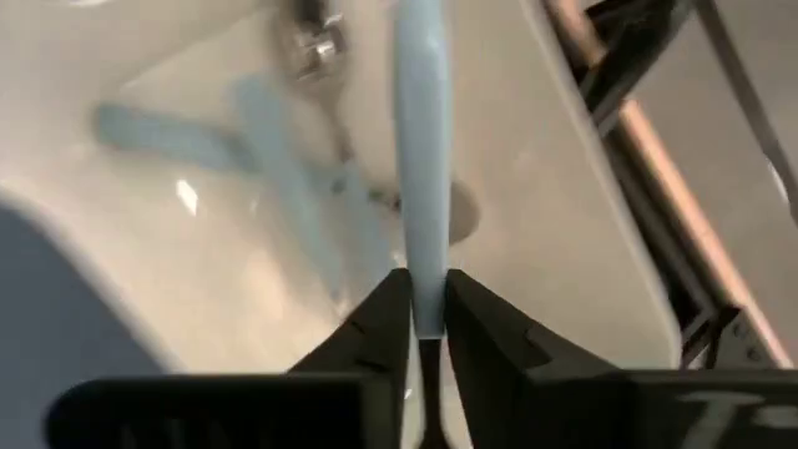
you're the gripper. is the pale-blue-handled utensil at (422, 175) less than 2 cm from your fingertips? No.
